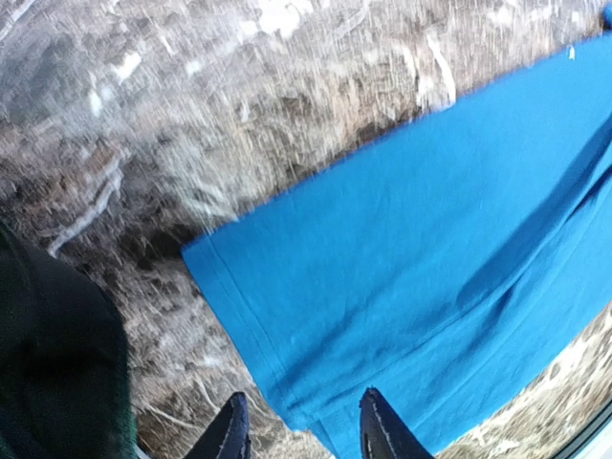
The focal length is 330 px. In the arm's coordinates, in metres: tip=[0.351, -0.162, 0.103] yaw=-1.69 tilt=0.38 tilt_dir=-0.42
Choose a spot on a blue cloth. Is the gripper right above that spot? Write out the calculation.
Blue cloth: at (427, 272)
Where the gripper would land: (286, 320)
Error right in the image ≈ 0.085 m
Error up in the image ≈ 0.023 m
Image right, in the arm's axes = (cos(yaw), sin(yaw)) = (cos(-1.69), sin(-1.69)) = (-0.119, -0.993)
Image up, in the arm's axes = (-sin(yaw), cos(yaw)) = (0.993, -0.119)
Move = error right * image right + error up * image up = 0.085 * (-0.119, -0.993) + 0.023 * (0.993, -0.119) = (0.013, -0.087) m
Target = tip + move = (0.351, -0.162) + (0.013, -0.087) = (0.364, -0.249) m
Distance to move = sqrt(0.013^2 + (-0.087)^2) = 0.088 m
Lined up (within 0.02 m)? 0.088 >= 0.02, so no
